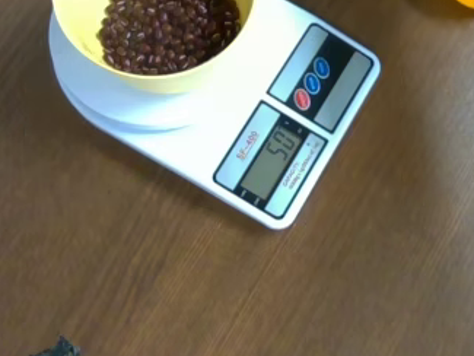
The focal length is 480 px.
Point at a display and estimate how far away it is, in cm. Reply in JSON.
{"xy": [269, 167], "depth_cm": 32.8}
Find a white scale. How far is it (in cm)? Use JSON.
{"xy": [245, 136], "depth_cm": 32.9}
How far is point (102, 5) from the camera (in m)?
0.314
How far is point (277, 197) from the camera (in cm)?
32.6
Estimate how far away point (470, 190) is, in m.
0.354
